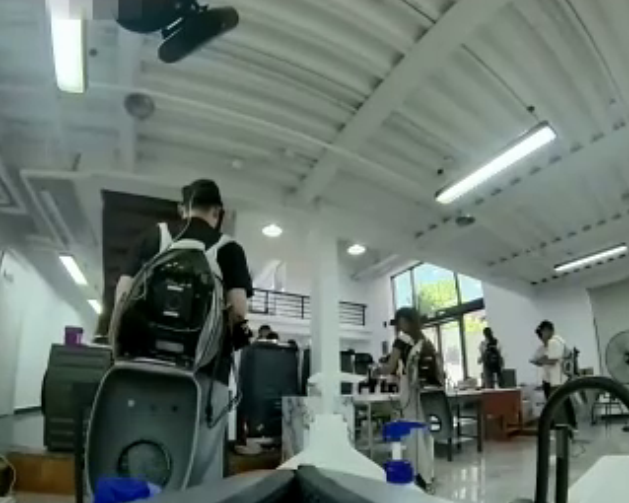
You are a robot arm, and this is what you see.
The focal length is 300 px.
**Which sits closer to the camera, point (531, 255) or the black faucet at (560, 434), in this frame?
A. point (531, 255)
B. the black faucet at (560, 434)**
B.

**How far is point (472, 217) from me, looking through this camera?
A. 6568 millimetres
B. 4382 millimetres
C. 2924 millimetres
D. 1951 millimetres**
C.

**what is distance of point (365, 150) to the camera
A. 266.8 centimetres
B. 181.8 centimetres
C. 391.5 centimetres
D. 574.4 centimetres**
A.

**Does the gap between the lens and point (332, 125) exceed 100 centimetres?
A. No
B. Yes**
B.

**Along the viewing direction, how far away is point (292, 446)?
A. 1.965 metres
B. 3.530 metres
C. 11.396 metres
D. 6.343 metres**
A.

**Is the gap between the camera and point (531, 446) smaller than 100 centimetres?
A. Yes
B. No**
B.

